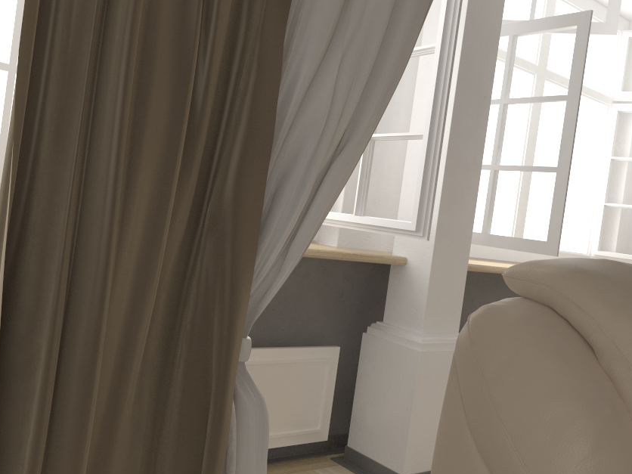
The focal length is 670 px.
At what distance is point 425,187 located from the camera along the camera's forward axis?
6.62 feet

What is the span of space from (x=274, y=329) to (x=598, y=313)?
140cm

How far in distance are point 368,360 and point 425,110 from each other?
0.94m

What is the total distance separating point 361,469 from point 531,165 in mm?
1837

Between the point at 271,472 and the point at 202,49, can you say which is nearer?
the point at 202,49

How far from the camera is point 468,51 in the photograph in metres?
2.35

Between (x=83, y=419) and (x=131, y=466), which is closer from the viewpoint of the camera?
(x=83, y=419)

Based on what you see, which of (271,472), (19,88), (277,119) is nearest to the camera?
(19,88)

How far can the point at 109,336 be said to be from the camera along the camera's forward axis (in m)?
1.21

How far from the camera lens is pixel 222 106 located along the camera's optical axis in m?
1.41

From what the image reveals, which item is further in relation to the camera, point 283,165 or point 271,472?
point 271,472

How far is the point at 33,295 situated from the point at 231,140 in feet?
1.54

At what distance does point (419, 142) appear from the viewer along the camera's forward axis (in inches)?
96.4

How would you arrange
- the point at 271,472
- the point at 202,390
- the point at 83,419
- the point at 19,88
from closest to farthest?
the point at 19,88
the point at 83,419
the point at 202,390
the point at 271,472

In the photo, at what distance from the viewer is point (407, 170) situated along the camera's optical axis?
8.16 ft

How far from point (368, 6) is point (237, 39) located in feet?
1.22

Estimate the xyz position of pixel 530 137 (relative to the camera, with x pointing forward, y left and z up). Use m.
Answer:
(3.41, -1.10, 0.51)

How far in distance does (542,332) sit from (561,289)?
94 millimetres

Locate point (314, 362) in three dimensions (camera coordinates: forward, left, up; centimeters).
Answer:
(241, 1, -45)

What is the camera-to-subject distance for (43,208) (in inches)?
45.1

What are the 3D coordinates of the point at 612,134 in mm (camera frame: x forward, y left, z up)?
(3817, -1717, 595)

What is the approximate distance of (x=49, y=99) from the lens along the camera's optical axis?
115 centimetres

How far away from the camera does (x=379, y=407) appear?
7.96 feet
